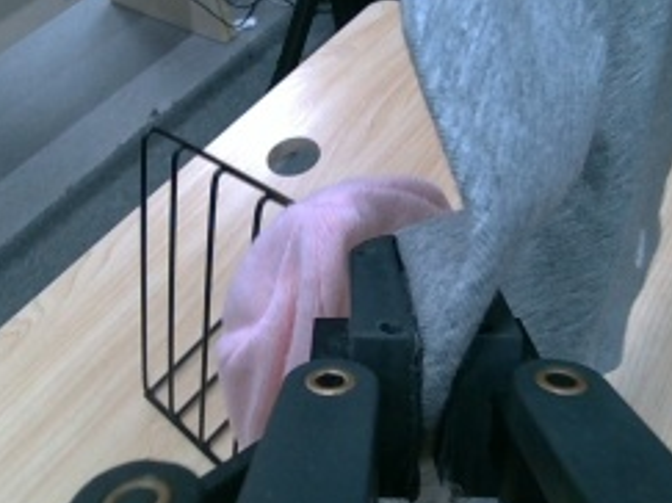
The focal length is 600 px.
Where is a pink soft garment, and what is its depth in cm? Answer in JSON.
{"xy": [294, 294], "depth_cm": 24.1}
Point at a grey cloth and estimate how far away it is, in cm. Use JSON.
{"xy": [551, 128], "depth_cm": 9.2}
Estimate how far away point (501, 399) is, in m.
0.079
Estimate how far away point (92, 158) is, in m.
1.507
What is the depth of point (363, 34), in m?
0.646
